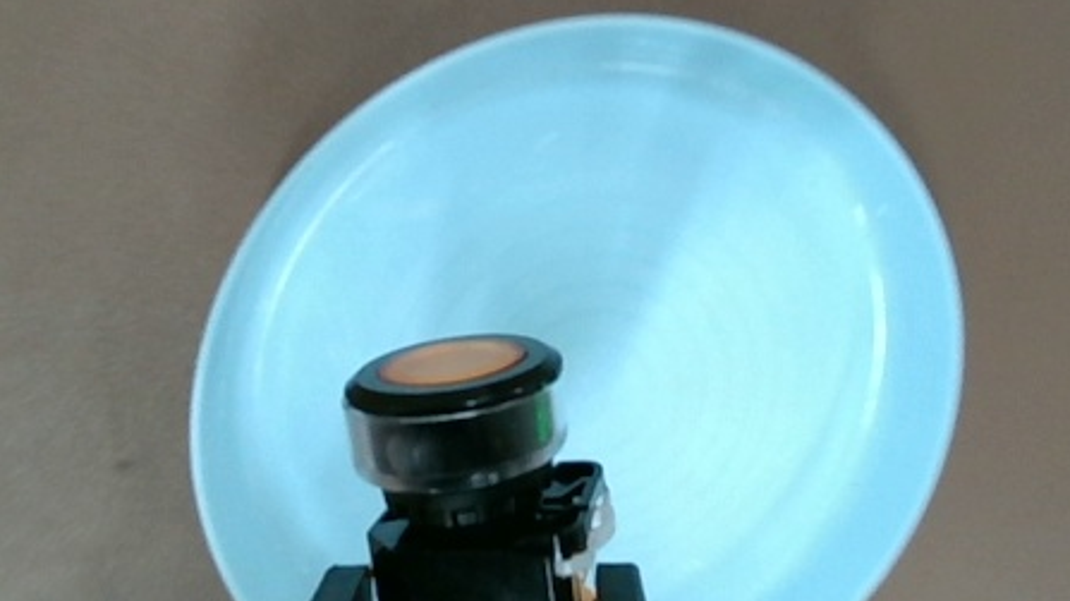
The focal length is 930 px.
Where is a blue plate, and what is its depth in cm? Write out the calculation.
Position in the image: (647, 195)
Opposite edges: (214, 311), (961, 374)
Apparent size = √((961 - 214)² + (374 - 311)²) = 750 px
Actual size ≈ 17.7 cm
Distance from the camera = focal length × actual size / apparent size = 930 × 17.7 / 750 = 21.9 cm
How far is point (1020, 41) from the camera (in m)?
0.234
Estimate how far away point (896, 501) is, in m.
0.245
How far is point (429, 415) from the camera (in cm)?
14.0
